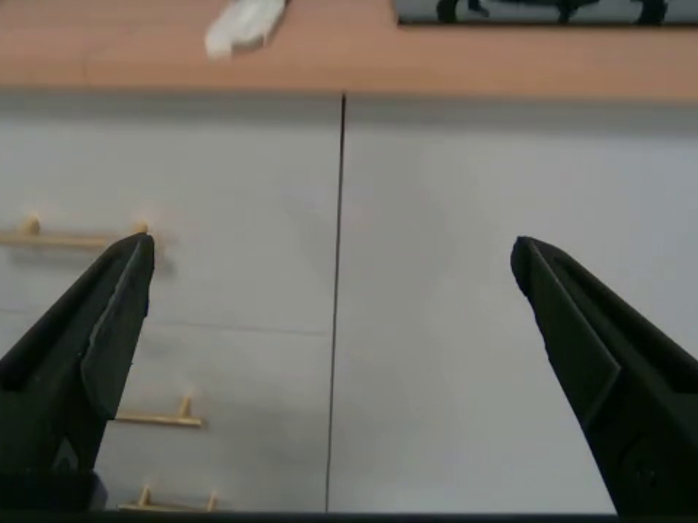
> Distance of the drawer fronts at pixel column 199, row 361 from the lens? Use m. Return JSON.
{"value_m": 0.471}
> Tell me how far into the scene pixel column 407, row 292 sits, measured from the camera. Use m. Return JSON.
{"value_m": 0.400}
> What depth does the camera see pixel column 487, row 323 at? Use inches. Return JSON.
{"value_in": 16.8}
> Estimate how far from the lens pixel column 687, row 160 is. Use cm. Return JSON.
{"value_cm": 31.4}
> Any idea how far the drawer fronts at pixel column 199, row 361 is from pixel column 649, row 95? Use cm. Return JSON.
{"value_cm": 41.9}
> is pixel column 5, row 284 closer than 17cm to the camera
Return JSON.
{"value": false}
